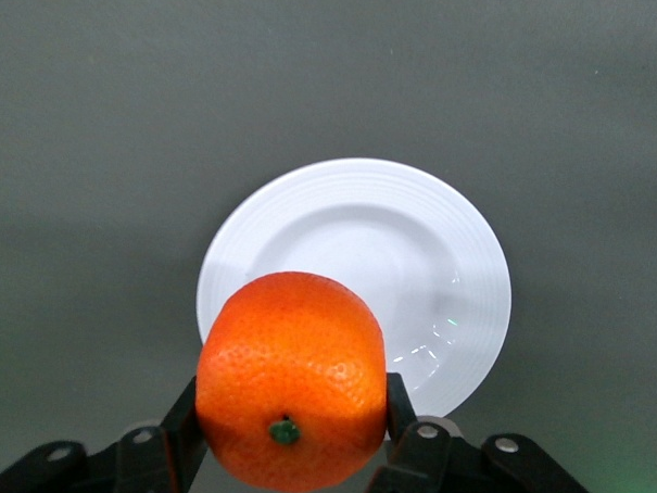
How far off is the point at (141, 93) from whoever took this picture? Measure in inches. 11.2 in
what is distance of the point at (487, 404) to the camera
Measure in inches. 14.1 in
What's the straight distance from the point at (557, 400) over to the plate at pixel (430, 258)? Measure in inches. 7.3 in
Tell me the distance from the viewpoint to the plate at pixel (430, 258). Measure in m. 0.302 m
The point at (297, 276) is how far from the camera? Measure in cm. 15.2 cm
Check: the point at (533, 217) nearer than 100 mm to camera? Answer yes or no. no
